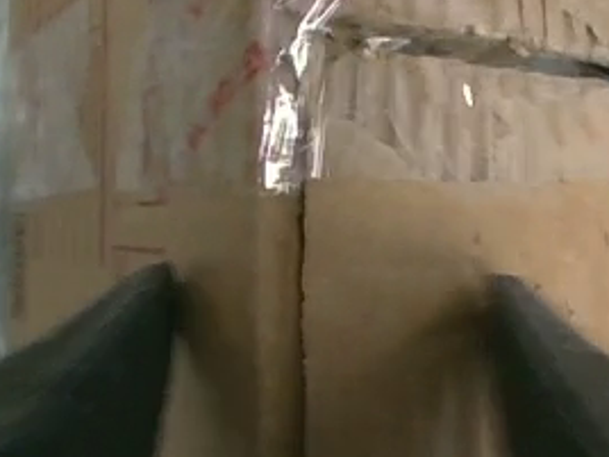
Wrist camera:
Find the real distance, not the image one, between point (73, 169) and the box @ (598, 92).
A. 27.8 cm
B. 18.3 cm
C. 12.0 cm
C. 12.0 cm
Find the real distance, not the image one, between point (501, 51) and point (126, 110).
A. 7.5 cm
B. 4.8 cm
A. 7.5 cm
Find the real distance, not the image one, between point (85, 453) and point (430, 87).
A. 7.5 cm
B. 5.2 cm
A. 7.5 cm
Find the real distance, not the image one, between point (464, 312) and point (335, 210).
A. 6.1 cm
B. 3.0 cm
B. 3.0 cm
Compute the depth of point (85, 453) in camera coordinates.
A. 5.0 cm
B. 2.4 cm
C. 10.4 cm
C. 10.4 cm
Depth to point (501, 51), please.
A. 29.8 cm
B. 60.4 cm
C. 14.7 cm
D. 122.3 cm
C. 14.7 cm
